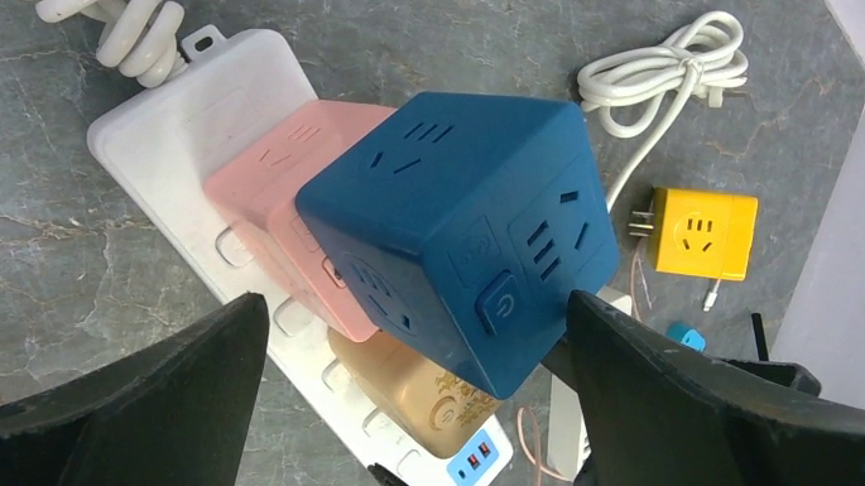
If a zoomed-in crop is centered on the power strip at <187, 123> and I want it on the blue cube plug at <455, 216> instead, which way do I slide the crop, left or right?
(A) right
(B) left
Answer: A
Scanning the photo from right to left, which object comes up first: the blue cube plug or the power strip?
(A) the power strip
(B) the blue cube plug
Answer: B
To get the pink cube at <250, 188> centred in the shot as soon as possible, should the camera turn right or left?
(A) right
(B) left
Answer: B
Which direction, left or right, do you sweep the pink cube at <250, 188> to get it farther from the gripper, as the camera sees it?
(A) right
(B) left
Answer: B
